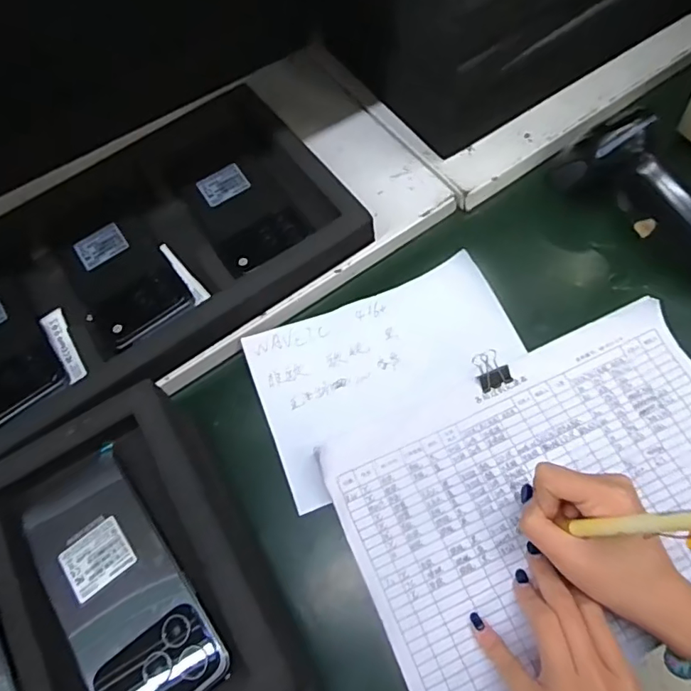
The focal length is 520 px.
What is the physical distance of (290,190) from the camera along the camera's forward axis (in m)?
0.466

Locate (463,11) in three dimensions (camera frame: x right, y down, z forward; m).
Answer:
(0.082, -0.231, 0.363)

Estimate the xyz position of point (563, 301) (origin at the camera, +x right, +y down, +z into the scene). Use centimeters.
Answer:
(18.0, -3.6, 42.9)

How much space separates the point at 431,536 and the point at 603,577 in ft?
0.361

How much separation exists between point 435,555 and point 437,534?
0.014 metres

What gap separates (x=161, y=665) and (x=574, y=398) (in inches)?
12.87

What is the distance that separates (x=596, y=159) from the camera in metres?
0.417

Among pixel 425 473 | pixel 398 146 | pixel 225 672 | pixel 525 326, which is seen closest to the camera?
pixel 225 672

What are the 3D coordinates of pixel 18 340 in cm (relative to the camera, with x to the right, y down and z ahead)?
(-26.6, -0.4, 43.4)

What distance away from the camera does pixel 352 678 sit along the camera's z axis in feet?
1.099

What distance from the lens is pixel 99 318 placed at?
1.416ft

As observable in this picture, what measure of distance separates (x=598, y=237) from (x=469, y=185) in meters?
0.123

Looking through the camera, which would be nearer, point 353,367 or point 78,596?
point 78,596

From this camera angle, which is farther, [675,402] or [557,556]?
[675,402]

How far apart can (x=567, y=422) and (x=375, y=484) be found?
5.93 inches

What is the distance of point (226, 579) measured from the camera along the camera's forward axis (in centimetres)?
30.9

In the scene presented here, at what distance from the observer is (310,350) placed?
1.419ft

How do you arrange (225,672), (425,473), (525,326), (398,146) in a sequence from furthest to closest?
(398,146), (525,326), (425,473), (225,672)

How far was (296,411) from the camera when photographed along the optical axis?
41.4cm

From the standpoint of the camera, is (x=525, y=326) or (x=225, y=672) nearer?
(x=225, y=672)

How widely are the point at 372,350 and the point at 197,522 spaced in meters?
0.186

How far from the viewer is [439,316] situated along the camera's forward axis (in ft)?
1.414

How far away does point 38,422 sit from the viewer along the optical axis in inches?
14.66
